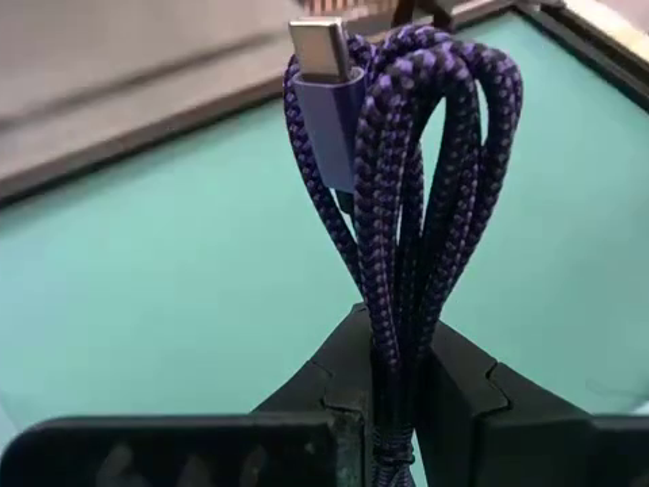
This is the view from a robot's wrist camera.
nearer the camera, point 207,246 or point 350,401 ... point 350,401
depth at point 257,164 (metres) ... 0.401
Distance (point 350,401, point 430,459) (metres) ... 0.029
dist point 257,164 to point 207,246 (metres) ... 0.095
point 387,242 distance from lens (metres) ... 0.071
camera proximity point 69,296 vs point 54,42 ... point 69,296
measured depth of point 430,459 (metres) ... 0.077
